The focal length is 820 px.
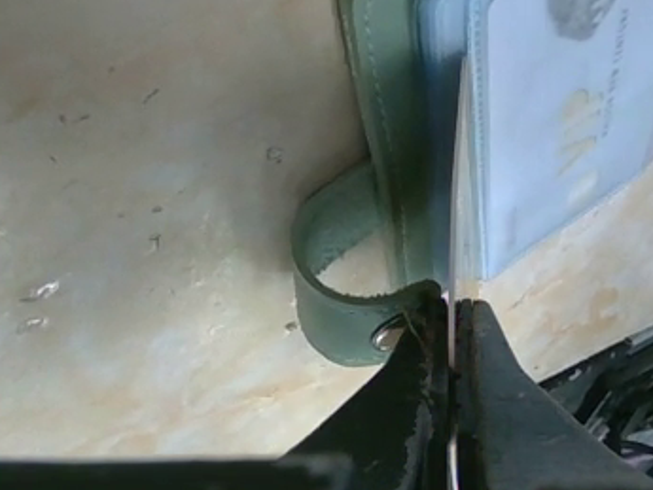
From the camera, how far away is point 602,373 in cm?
37.3

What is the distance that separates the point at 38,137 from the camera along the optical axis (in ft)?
0.349

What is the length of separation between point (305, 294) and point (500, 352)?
0.044m

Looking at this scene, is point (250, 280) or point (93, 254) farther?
point (250, 280)

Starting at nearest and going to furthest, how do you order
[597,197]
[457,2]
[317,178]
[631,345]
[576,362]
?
[457,2] < [317,178] < [597,197] < [576,362] < [631,345]

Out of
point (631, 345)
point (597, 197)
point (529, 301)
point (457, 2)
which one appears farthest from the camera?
point (631, 345)

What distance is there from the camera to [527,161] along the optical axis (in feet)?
0.552

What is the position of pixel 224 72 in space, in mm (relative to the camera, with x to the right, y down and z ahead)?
(-14, -24, 116)

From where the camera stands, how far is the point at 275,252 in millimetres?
153

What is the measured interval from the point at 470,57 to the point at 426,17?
0.041 ft

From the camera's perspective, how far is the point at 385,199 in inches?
6.03

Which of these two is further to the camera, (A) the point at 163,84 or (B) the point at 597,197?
(B) the point at 597,197

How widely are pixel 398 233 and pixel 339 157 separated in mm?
25

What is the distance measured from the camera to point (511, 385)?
10.5 cm

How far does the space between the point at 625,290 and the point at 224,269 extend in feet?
0.703

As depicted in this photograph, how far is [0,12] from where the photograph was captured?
0.092m

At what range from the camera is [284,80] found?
124mm

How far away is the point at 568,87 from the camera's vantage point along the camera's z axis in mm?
158

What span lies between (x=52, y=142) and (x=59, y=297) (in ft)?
0.096

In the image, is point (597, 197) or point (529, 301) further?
point (529, 301)

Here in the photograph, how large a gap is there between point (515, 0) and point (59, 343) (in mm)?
91

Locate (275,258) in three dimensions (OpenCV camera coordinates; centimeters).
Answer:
(-0.9, 0.2, 15.4)

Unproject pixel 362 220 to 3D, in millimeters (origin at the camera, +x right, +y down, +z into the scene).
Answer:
(7, -5, 156)
